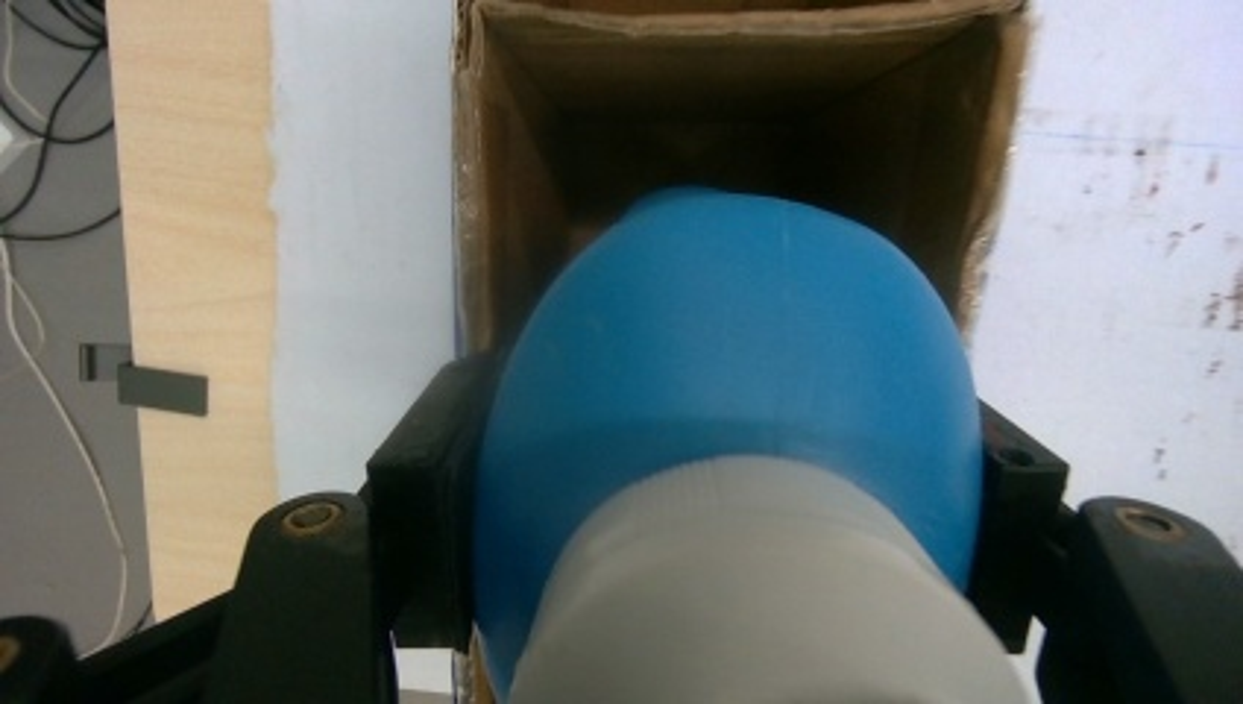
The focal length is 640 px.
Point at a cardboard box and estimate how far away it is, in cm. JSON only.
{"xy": [593, 63], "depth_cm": 14.2}
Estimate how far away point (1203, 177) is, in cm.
26.8
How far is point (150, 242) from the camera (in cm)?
30.7
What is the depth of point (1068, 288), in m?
0.279
